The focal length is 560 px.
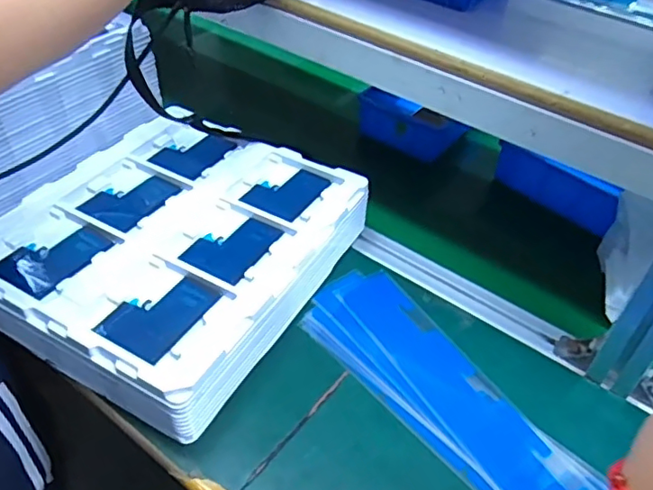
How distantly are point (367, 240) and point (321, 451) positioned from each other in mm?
261

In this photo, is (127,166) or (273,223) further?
(127,166)

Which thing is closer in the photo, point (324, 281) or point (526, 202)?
point (324, 281)

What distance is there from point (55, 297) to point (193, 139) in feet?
0.868

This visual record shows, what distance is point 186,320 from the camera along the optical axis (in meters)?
0.476

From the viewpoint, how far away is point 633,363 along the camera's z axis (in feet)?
1.623

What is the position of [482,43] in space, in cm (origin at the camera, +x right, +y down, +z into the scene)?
(17.2, -22.3, 61.7)

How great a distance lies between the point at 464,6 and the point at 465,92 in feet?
0.439

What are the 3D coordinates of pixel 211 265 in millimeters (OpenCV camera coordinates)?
(-107, 19, 522)

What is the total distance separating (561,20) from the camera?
23.65 inches

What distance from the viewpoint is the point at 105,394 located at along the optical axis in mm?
479

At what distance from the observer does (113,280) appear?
505 millimetres

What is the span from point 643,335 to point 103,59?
2.105ft

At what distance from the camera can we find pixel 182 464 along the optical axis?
17.61 inches

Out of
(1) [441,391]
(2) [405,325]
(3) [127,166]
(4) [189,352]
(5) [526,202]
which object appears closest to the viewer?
(4) [189,352]

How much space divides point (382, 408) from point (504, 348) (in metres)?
0.144

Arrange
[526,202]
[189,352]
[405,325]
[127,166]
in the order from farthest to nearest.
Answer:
[526,202] > [127,166] > [405,325] > [189,352]

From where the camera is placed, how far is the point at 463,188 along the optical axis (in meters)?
0.781

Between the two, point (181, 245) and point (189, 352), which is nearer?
point (189, 352)

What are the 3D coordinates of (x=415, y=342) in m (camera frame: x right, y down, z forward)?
(0.086, 0.095, 0.541)

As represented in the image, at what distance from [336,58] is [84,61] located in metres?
0.304

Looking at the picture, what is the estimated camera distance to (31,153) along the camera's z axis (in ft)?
2.094

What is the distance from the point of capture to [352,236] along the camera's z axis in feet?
2.108
